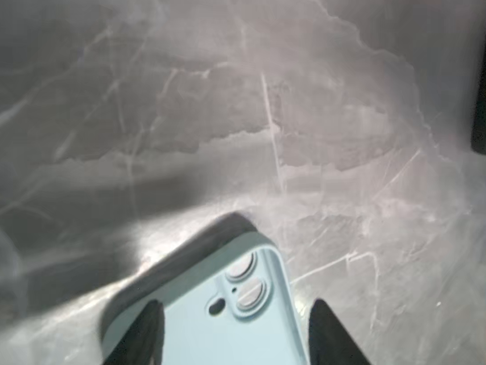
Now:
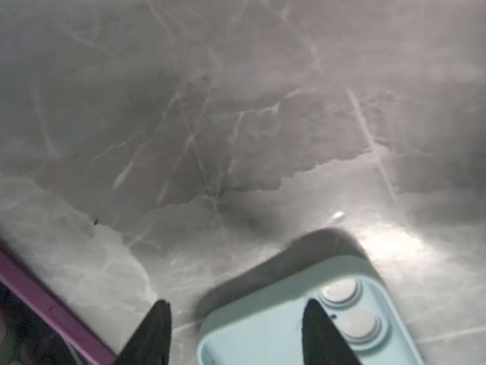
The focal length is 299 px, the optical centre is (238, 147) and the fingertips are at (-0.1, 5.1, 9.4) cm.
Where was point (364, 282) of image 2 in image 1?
[259, 252]
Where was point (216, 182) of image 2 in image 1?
[135, 139]
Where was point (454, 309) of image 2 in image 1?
[300, 259]
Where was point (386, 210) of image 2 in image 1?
[272, 179]
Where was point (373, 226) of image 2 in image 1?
[262, 193]
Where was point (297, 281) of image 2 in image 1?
[215, 259]
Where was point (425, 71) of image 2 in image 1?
[307, 73]
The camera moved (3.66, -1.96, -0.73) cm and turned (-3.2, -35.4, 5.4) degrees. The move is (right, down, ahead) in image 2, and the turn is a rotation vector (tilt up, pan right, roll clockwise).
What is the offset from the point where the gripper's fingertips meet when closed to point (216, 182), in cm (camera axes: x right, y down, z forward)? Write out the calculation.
In image 1: (135, 139)
Lens distortion: small
Without the rotation = (135, 139) rotated by (3.2, 35.4, -5.4) degrees = (325, 123)
Shift in x = 325 - 216 = 109 px
Pixels from centre = 325 - 238 = 87 px
Depth = (focal length · move right - pixels from centre · move ahead) / shift = (299 · 3.66 - 87 · (-0.73)) / 109 = (1094.34 - (-63.51)) / 109 = 1157.85 / 109 = 10.6 cm
Right of the camera = (x - centre x) · depth / focal length = (216 - 238) · 10.6 / 299 = -0.8 cm
Down from the camera = (y - centre y) · depth / focal length = (182 - 147) · 10.6 / 299 = 1.2 cm
Offset = (right, down, depth) - fingertips = (-0.8, 1.2, 10.6) - (-0.1, 5.1, 9.4) = (-0.7, -3.9, 1.2) cm
Between the fingers? no
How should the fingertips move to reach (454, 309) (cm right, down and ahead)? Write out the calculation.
In image 1: (300, 259)
Lens distortion: small
Without the rotation = (300, 259) rotated by (3.2, 35.4, -5.4) degrees = (571, 265)
Shift in x = 571 - 454 = 117 px
Pixels from centre = 571 - 238 = 333 px
Depth = (focal length · move right - pixels from centre · move ahead) / shift = (299 · 3.66 - 333 · (-0.73)) / 117 = (1094.34 - (-243.09)) / 117 = 1337.43 / 117 = 11.4 cm
Right of the camera ≈ 8.3 cm
Down from the camera ≈ 5.8 cm
Offset = (right, down, depth) - fingertips = (8.3, 5.8, 11.4) - (-0.1, 5.1, 9.4) = (8.4, 0.7, 2.0) cm
Between the fingers? no
